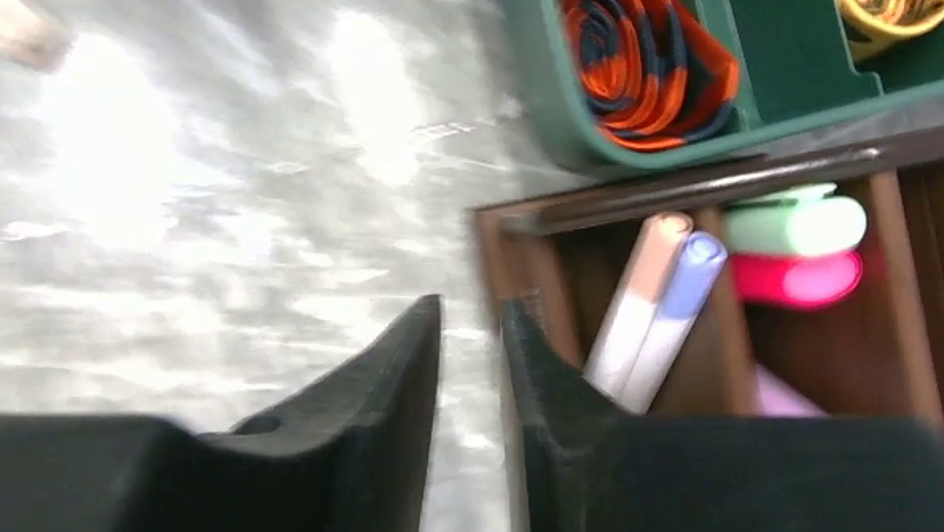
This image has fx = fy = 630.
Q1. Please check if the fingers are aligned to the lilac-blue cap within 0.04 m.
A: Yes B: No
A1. B

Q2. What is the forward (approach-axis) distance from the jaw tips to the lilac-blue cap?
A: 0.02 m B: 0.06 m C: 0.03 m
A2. C

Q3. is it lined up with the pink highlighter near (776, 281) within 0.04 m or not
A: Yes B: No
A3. B

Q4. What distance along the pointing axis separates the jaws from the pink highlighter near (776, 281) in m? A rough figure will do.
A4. 0.03 m.

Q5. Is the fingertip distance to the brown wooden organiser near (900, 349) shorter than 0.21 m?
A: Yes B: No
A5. A

